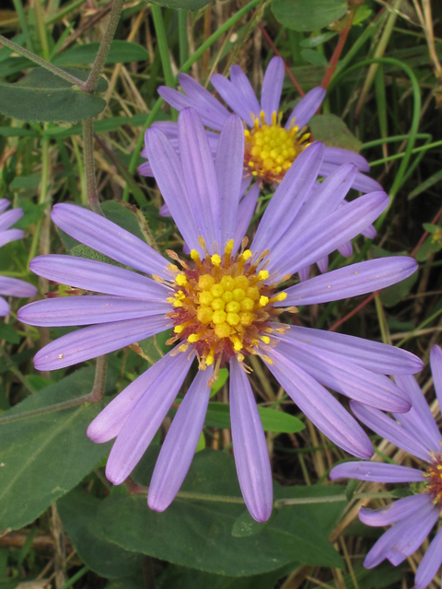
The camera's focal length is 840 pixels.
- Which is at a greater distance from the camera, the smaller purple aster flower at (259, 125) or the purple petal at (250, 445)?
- Probably the smaller purple aster flower.
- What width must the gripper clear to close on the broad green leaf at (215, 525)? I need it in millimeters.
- Best guess: 13 millimeters.
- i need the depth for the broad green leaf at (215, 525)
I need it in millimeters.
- 92 millimeters.
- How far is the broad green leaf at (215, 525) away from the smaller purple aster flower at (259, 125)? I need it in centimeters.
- 5 centimeters
